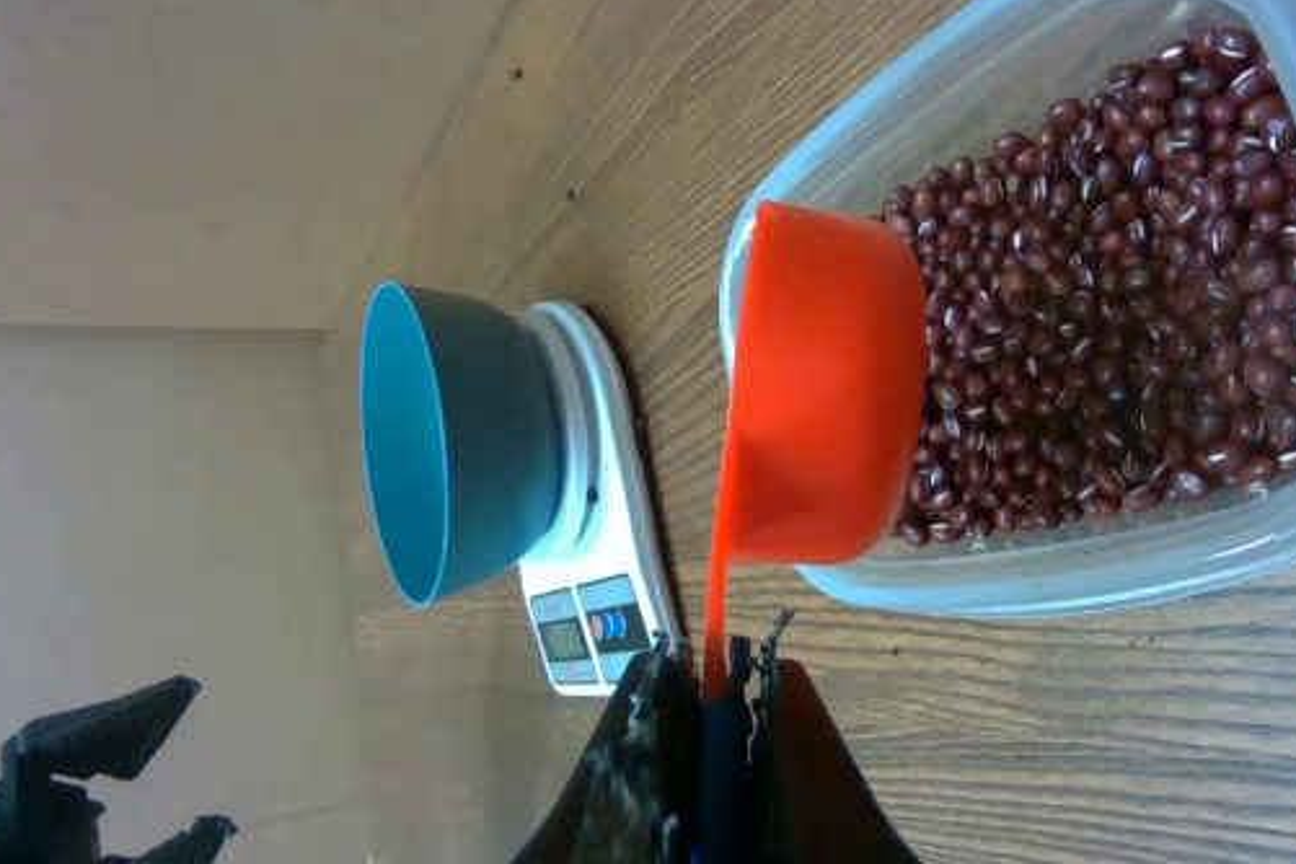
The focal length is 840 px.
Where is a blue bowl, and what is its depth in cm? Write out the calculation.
Location: (461, 446)
Edge pixels: (444, 292), (476, 580)
Size in pixels = sqrt((476 - 444)^2 + (580 - 292)^2) = 290 px
True size ≈ 13.9 cm
Depth = focal length * true size / size in pixels = 840 * 13.9 / 290 = 40.3 cm
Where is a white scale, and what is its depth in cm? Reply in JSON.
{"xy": [593, 567], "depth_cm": 43.9}
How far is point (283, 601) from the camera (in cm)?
106.5
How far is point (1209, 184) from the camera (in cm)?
16.6
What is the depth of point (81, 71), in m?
0.527
